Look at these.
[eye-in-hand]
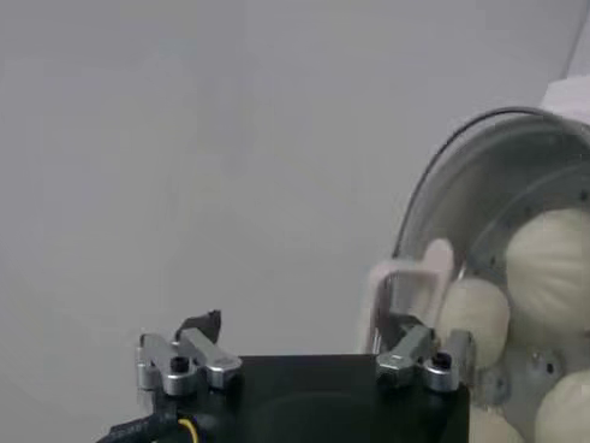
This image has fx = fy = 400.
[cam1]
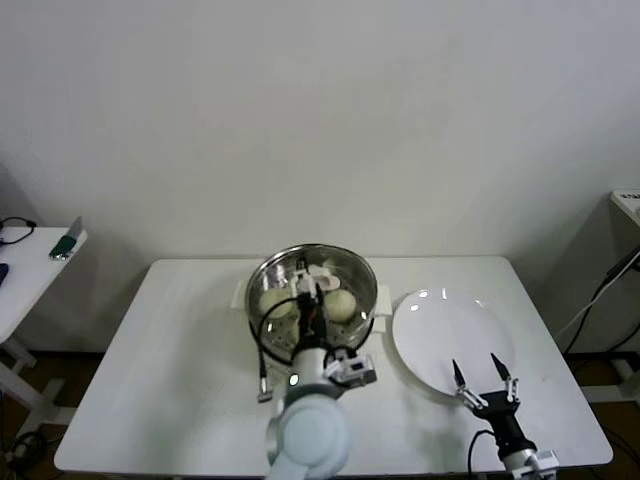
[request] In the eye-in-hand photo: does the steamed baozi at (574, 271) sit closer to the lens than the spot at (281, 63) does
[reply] yes
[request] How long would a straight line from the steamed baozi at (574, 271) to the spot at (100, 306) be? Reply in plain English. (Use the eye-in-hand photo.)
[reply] approx 549 millimetres
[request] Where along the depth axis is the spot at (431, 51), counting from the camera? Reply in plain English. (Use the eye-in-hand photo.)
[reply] Approximately 523 millimetres.
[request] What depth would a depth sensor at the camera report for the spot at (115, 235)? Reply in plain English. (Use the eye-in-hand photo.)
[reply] The camera is 533 millimetres from the spot at (115, 235).
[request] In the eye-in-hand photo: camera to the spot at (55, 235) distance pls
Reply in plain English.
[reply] It's roughly 531 millimetres from the lens.
